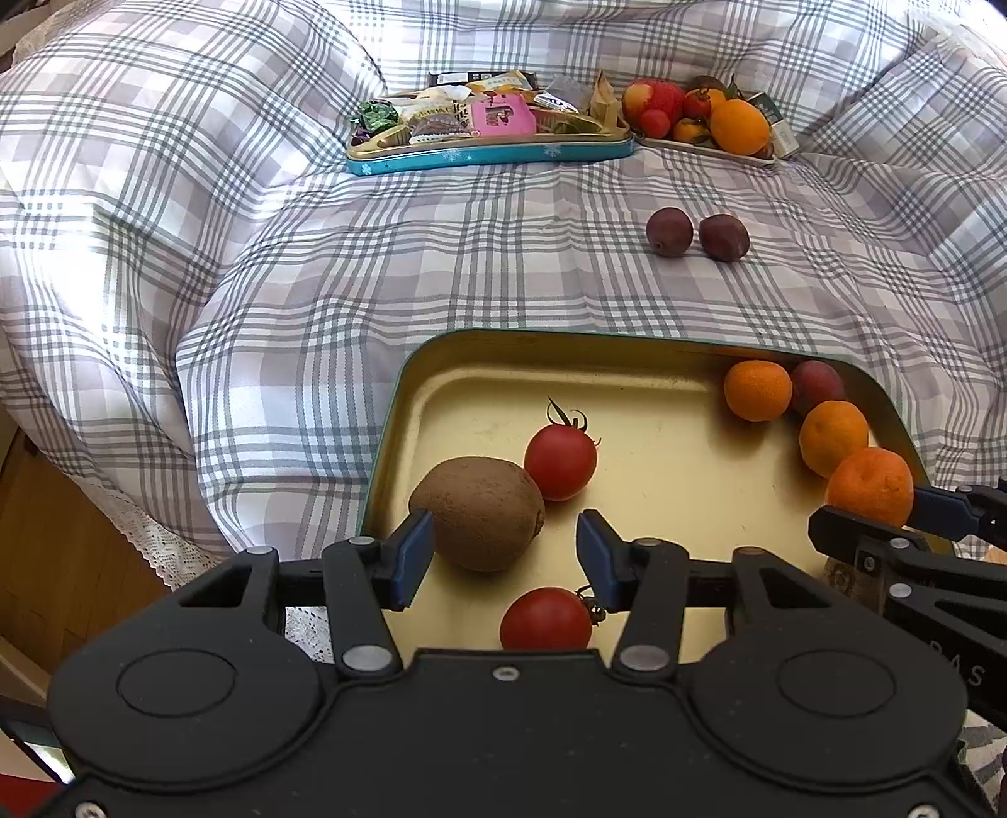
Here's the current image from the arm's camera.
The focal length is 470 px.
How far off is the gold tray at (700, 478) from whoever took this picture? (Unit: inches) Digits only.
9.4
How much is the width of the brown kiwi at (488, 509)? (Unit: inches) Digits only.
2.0
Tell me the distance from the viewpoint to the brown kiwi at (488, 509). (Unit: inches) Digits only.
6.9
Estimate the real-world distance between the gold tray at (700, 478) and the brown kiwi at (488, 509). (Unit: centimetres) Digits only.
12.8
